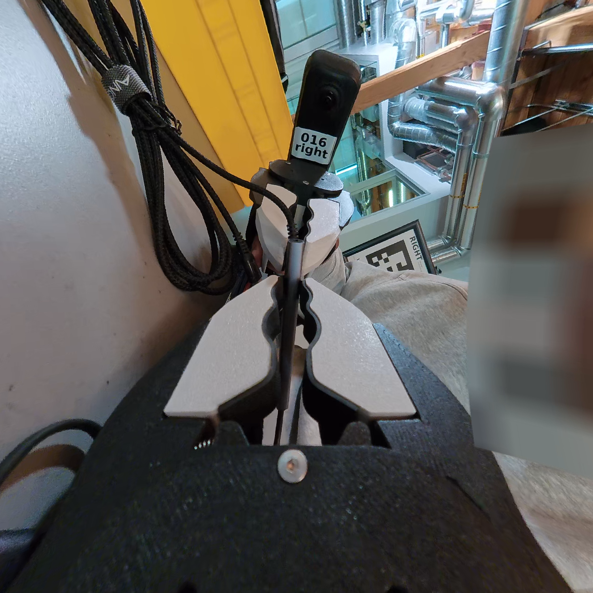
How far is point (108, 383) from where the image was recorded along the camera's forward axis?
0.08m

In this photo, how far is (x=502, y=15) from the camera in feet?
5.99

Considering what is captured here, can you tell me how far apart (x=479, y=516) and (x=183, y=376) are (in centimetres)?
7.3

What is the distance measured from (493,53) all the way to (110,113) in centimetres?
309.4

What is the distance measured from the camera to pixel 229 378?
73 mm

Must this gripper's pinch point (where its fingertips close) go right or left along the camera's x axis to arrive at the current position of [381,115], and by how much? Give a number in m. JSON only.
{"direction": "right", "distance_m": 1.273}

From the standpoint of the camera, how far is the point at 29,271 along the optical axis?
0.231 feet

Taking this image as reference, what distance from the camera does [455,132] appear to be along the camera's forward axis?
100.72 inches

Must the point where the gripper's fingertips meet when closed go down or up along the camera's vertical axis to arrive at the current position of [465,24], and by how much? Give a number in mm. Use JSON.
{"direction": "up", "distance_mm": 2391}

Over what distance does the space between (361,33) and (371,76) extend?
1.07m

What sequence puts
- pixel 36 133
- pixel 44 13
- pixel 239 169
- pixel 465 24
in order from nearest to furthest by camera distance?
pixel 36 133 < pixel 44 13 < pixel 239 169 < pixel 465 24

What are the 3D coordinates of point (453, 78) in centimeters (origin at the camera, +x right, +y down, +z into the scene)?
(146.8, -203.3, 232.1)

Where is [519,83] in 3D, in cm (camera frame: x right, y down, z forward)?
(191.5, -183.1, 213.6)

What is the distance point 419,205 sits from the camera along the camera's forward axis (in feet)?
10.10

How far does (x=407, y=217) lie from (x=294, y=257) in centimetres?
349.4

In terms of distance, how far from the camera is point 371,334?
0.288ft

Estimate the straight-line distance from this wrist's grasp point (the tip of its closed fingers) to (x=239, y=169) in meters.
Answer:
0.25

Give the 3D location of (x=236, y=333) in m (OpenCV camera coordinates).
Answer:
(-0.021, 0.013, 0.088)

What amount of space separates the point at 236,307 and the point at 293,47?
271.59 inches

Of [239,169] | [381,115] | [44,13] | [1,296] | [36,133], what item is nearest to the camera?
[1,296]

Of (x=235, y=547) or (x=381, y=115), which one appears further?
(x=381, y=115)

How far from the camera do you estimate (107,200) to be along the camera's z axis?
0.11 m

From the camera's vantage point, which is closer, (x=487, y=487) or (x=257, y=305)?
(x=487, y=487)

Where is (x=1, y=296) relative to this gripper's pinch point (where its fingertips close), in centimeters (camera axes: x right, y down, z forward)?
(-7.3, 0.9, -8.2)

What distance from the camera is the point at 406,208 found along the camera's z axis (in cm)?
312.3

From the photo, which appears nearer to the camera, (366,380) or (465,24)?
(366,380)

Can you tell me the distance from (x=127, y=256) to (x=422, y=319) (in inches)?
13.57
